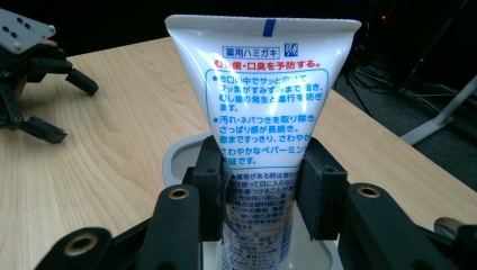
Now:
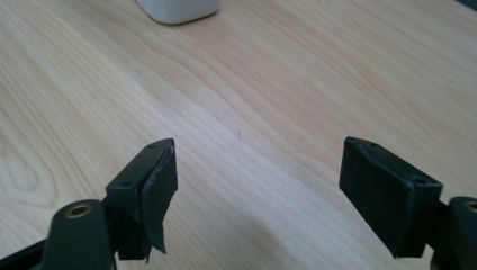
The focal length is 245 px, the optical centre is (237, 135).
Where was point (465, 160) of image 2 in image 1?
out of view
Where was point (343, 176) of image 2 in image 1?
on the gripper
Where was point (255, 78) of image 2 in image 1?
out of view
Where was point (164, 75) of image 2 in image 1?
out of view
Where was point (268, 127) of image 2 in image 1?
out of view
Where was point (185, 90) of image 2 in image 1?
out of view
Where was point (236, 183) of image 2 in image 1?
out of view
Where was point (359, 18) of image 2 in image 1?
out of view
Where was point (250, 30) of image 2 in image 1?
out of view
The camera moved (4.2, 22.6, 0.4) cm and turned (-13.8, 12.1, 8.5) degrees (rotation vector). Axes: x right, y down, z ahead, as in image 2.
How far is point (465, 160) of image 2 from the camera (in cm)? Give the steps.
In image 1: out of view, so can't triangulate
Depth by eye: about 18.9 cm
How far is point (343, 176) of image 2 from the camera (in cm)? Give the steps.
In image 1: it moves with the camera, so can't triangulate
Depth by eye: about 9.3 cm
